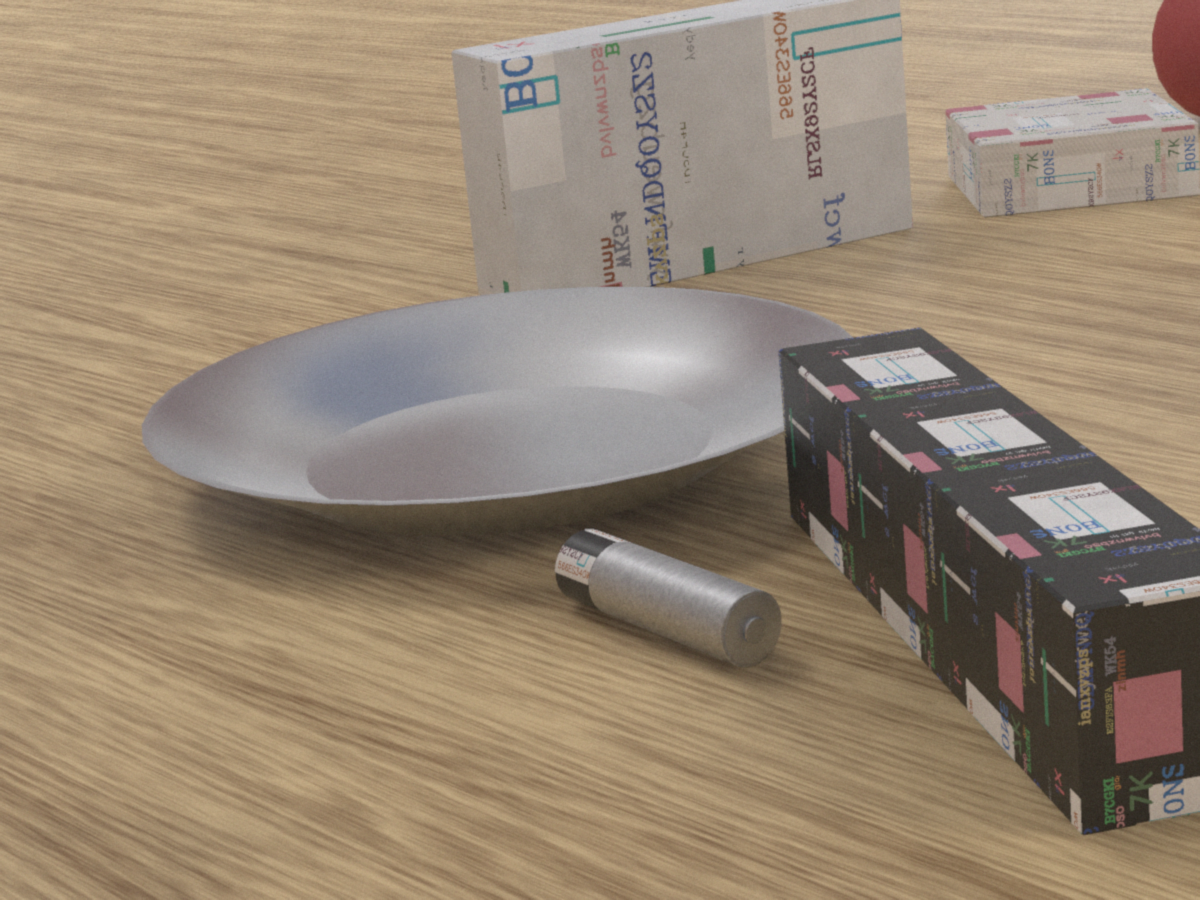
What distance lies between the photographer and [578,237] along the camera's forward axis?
0.906m

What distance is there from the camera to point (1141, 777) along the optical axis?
490 millimetres

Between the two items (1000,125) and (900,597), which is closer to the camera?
(900,597)

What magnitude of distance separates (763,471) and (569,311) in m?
0.135

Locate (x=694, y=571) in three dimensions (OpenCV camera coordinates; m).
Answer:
(0.022, 0.028, 0.596)

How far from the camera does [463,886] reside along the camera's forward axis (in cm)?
49.6

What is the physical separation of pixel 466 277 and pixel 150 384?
0.493 ft

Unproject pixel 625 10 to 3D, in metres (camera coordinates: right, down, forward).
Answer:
(0.016, -0.274, 1.585)

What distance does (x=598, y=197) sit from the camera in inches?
35.68

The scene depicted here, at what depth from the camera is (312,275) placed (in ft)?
3.257

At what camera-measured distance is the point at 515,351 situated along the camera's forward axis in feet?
2.685

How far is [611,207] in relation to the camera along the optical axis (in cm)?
91.0

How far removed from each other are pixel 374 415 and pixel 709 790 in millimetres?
290

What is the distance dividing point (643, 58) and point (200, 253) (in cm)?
24.0

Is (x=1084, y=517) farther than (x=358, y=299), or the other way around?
(x=358, y=299)

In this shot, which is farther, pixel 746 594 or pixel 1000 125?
pixel 1000 125

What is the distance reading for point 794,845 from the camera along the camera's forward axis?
499 mm
